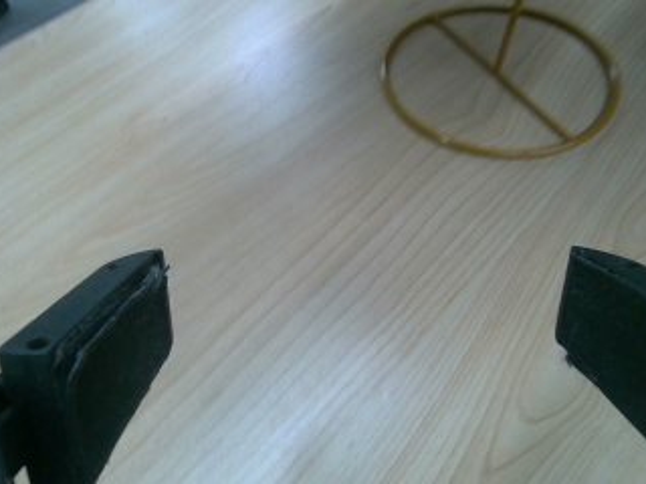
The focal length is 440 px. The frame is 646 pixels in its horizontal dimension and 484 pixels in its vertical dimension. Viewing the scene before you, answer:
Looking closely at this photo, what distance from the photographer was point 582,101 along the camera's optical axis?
0.942ft

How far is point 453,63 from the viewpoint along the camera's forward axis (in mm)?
315

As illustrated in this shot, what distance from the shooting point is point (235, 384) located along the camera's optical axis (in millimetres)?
210

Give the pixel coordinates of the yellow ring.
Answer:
[501, 81]

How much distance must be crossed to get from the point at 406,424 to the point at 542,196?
0.15 m

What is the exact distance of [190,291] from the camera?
0.24 metres

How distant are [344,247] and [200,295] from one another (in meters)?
0.08

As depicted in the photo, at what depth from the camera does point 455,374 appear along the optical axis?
0.671ft

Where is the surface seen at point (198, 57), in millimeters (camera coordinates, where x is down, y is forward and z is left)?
(-145, 341, 97)

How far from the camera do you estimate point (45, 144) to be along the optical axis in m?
0.30

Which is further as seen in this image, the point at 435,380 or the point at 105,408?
the point at 435,380

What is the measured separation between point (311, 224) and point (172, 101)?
0.15 meters

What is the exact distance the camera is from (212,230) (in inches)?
10.06

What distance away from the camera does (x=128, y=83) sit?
33.1 centimetres

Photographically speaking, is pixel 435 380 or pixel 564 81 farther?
pixel 564 81

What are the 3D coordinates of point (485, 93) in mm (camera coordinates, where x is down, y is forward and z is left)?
(-100, 297, -110)

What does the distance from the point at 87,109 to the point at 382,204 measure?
22.9 centimetres
